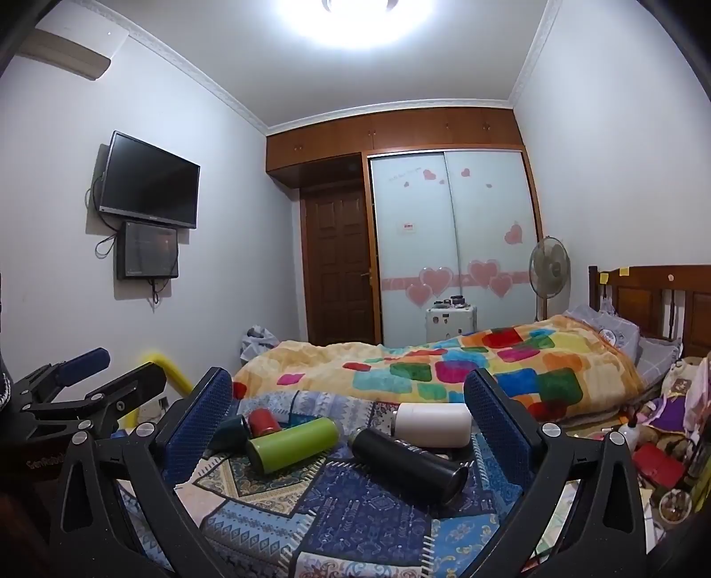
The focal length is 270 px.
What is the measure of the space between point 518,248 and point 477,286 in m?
0.516

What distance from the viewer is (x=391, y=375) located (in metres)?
0.845

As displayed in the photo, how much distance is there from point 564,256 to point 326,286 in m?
2.424

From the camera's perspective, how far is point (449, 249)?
7.232 feet

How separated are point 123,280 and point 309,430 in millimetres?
1272

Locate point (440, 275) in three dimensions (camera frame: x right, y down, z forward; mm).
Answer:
(787, -165, 2238)

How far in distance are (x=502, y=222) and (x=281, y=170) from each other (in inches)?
86.18

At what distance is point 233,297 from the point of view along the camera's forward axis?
2014 mm

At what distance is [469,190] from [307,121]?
1.729 meters

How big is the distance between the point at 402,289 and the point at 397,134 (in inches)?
57.00

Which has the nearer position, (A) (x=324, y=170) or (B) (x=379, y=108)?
(B) (x=379, y=108)

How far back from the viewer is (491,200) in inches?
81.40

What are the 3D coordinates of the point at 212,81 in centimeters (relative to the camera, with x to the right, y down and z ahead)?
(-107.9, -171.3, 150.1)

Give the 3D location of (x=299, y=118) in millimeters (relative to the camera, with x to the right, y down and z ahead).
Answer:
(-490, -1817, 2386)

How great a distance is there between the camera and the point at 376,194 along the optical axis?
2348mm

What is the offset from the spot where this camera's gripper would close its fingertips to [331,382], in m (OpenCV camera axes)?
(-0.048, 0.227, 0.679)

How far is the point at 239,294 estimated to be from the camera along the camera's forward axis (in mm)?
2107

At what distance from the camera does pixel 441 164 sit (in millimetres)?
2168

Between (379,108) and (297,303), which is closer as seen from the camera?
(379,108)

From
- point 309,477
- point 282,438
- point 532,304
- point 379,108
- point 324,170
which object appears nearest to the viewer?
point 309,477

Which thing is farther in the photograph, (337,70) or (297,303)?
(297,303)

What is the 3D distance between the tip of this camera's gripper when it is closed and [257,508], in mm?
331

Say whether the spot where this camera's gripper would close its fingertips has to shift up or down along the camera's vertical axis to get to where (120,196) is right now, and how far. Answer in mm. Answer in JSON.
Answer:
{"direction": "up", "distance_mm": 520}

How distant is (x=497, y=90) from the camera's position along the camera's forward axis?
1731mm

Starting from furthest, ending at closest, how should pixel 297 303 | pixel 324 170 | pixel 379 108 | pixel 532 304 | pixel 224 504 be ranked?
pixel 297 303 → pixel 324 170 → pixel 379 108 → pixel 532 304 → pixel 224 504

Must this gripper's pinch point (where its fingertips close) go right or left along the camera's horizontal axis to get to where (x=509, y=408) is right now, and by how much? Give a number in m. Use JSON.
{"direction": "right", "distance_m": 0.055}

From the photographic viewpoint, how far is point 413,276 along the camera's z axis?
2301 mm
